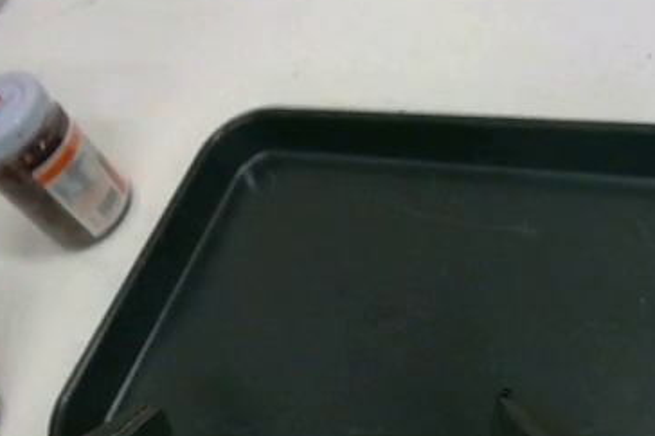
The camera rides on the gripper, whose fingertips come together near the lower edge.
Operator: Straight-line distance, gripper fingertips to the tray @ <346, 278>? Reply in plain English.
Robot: Approximately 228 mm.
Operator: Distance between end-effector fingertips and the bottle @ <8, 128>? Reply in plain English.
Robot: The gap is 316 mm.
